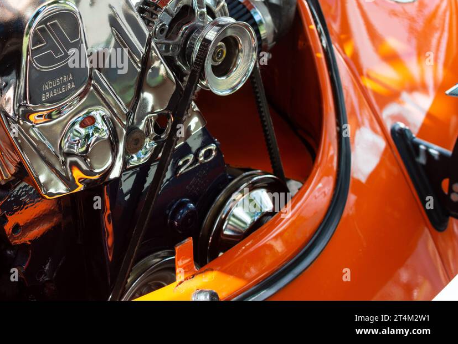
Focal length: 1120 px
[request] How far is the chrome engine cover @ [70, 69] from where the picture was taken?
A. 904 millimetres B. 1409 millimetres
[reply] A. 904 millimetres
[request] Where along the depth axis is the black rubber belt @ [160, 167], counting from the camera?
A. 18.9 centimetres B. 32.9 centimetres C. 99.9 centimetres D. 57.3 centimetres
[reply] C. 99.9 centimetres
